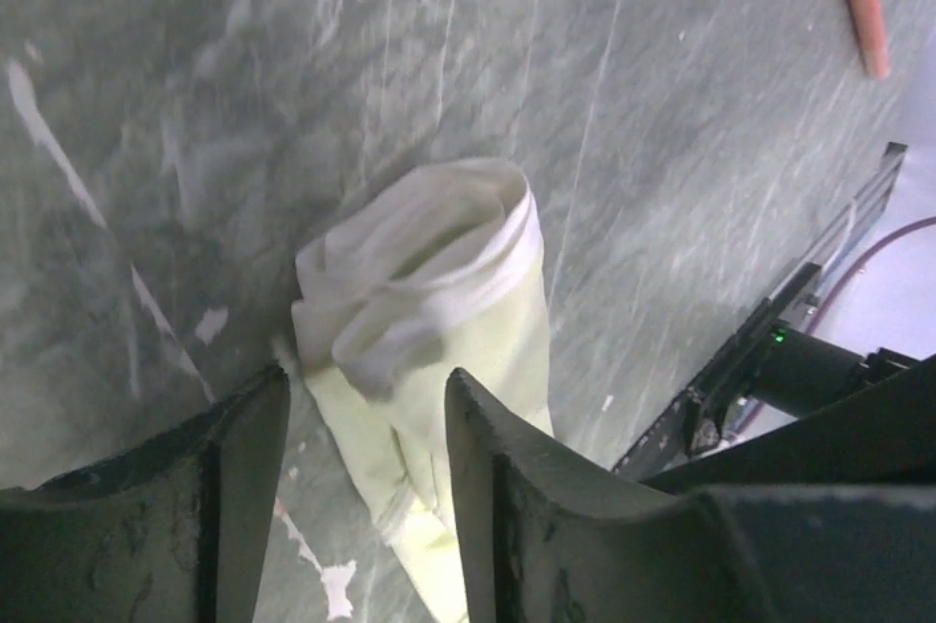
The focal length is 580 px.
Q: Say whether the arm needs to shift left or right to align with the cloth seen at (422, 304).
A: right
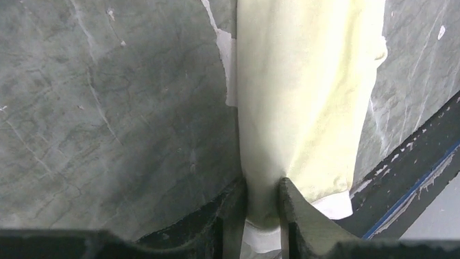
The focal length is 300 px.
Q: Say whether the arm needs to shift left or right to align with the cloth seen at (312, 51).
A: right
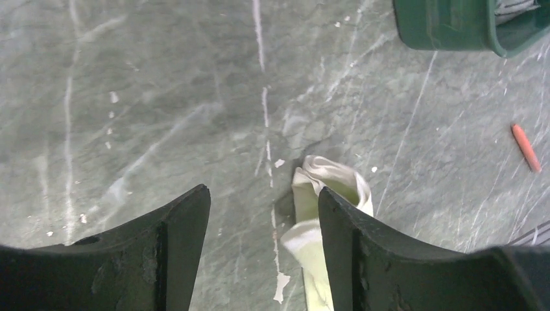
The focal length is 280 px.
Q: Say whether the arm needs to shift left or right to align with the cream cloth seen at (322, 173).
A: right
